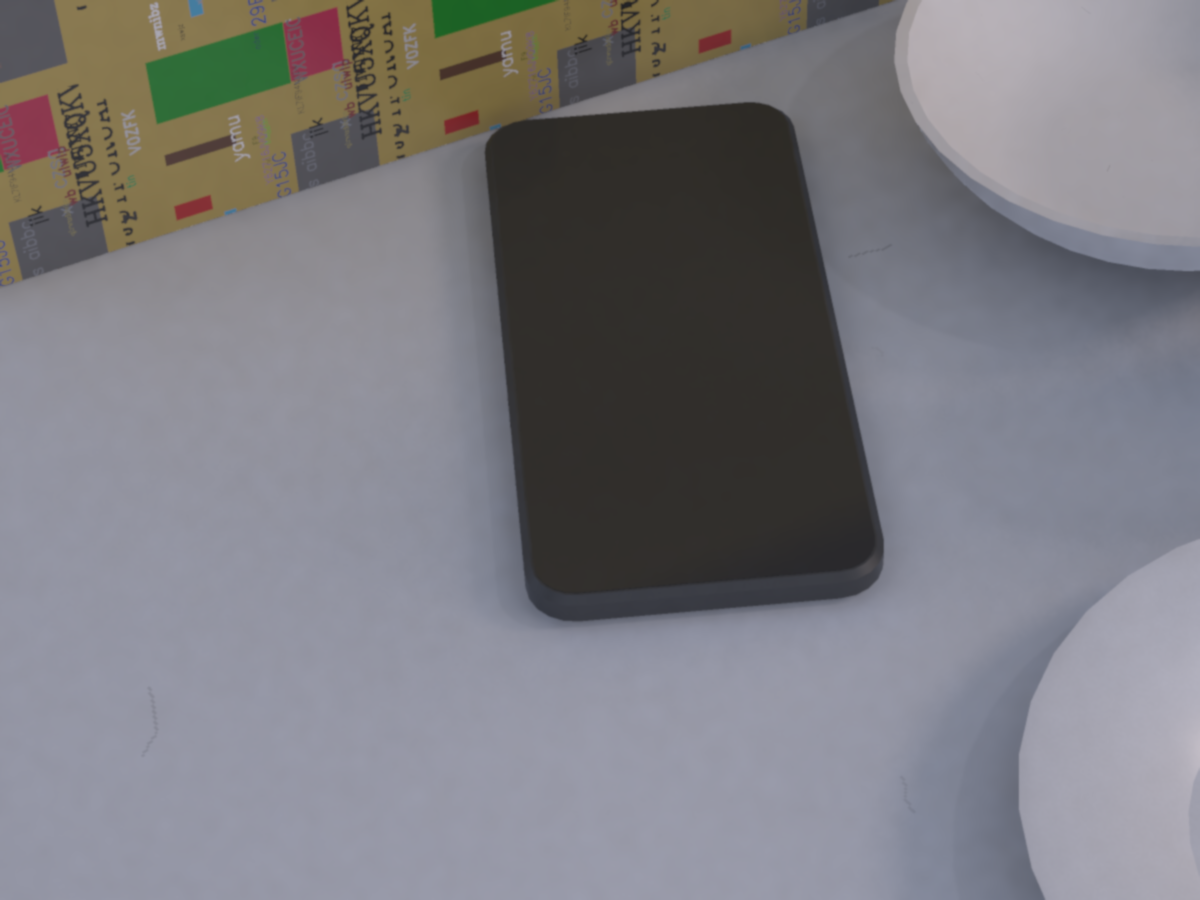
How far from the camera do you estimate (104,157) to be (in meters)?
0.622

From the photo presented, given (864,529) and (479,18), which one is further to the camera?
(479,18)

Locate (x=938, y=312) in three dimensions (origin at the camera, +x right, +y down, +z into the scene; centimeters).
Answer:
(7.7, -3.1, 62.0)

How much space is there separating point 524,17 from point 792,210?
0.262 feet

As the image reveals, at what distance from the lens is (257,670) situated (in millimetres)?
554

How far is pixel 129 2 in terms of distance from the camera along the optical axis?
0.597 meters

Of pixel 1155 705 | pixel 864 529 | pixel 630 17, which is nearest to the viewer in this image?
pixel 1155 705

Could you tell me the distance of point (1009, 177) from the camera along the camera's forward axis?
642mm

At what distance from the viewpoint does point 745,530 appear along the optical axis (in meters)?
0.565

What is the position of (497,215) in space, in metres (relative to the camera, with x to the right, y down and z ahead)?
(-0.024, -0.054, 0.635)

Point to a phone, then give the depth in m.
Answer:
[674, 367], 0.598 m

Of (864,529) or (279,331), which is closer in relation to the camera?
(864,529)

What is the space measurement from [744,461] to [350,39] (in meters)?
0.141

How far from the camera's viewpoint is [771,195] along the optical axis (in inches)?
25.06

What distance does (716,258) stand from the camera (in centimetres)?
62.2

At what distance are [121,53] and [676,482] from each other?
0.516 ft

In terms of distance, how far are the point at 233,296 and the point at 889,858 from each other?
212mm

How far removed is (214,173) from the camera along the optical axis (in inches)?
25.15
